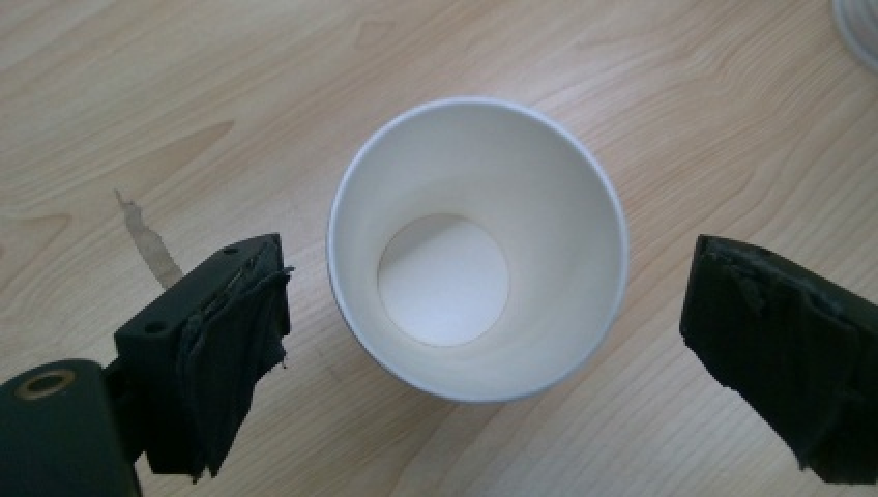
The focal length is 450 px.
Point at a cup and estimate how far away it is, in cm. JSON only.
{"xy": [477, 237], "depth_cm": 18.7}
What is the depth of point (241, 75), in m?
0.192
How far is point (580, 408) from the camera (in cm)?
17.9
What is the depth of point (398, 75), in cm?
19.9
